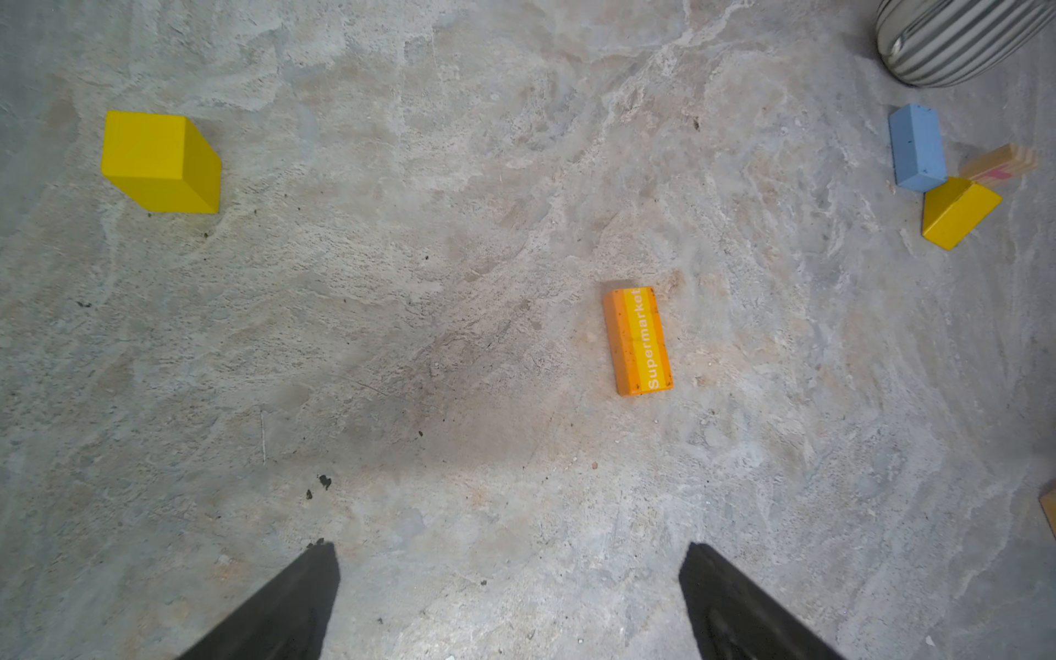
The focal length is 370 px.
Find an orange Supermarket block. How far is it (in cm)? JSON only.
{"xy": [637, 341], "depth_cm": 21.2}
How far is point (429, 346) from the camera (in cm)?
20.3
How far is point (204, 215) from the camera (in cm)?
19.1
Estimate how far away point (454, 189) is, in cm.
22.1
